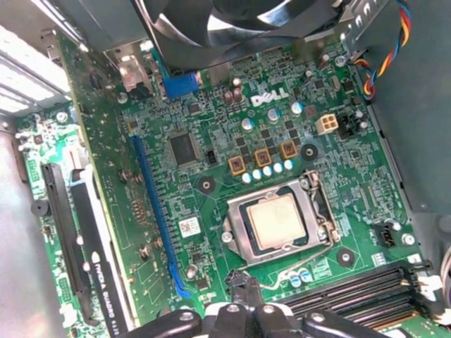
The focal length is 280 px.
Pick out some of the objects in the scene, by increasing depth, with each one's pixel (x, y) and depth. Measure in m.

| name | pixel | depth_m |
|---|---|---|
| black cooling fan | [188, 34] | 0.132 |
| multicolored twisted cable | [369, 89] | 0.154 |
| silver computer processor | [277, 221] | 0.187 |
| green computer motherboard | [277, 115] | 0.192 |

